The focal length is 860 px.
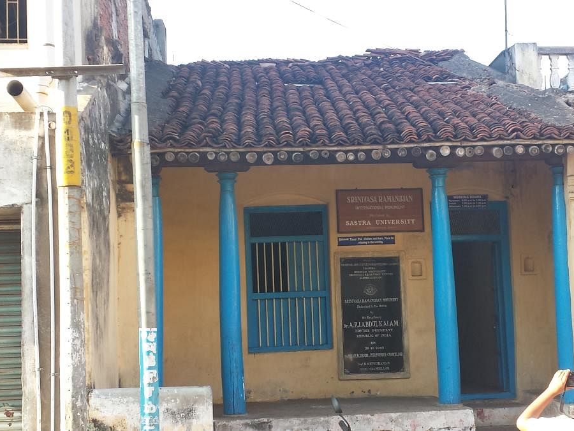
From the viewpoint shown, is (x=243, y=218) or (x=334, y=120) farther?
(x=243, y=218)

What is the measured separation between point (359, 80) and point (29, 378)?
5.74 meters

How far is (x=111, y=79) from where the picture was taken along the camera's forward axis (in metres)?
8.55

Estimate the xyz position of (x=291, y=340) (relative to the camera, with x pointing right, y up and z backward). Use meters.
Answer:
(0.06, -1.47, -10.20)

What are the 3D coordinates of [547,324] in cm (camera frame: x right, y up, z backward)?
(318, -133, -1037)

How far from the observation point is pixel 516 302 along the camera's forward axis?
1033 centimetres

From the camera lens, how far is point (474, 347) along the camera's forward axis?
11152mm

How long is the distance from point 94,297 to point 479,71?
6.08 metres

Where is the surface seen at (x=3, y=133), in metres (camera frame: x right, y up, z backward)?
(-2.29, 0.66, -7.05)

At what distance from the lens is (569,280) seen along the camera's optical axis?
895 centimetres

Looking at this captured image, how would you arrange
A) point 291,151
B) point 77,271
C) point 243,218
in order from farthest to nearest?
point 243,218 → point 291,151 → point 77,271

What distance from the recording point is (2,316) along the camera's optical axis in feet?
24.1

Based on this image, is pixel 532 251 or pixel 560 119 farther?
pixel 532 251

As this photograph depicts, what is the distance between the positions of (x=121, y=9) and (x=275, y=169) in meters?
2.52

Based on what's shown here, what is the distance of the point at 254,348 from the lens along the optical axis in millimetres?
10168

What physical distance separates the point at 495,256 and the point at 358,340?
201 centimetres

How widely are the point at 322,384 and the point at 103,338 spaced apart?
346 cm

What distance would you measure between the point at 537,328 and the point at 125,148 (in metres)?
5.45

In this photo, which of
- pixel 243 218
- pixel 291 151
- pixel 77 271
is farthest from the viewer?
pixel 243 218

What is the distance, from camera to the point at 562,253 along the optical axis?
8950mm

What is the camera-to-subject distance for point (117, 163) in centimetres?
847

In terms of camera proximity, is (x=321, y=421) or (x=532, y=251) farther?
(x=532, y=251)

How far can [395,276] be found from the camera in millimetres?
10374
